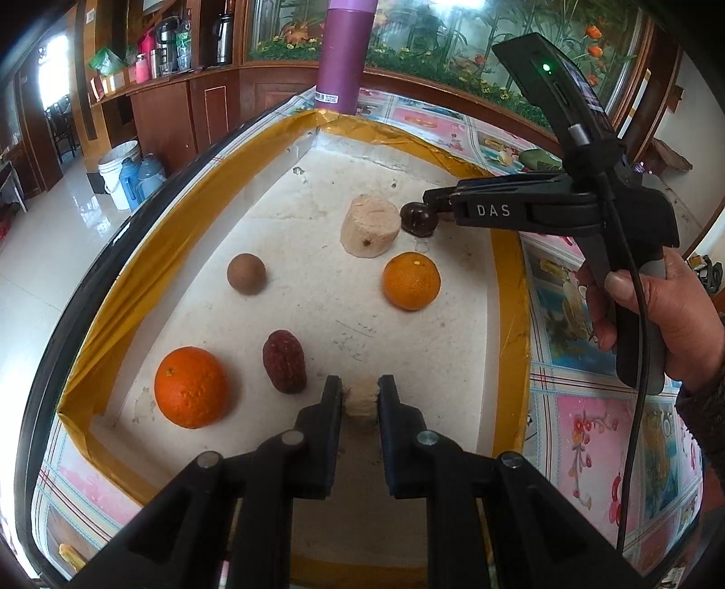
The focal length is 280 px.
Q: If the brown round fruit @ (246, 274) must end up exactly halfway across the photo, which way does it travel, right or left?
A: right
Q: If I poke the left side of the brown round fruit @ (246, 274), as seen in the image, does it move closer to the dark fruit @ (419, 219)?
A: yes
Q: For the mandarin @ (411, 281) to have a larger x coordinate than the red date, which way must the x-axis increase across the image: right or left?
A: right
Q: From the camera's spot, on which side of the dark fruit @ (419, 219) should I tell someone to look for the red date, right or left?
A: left
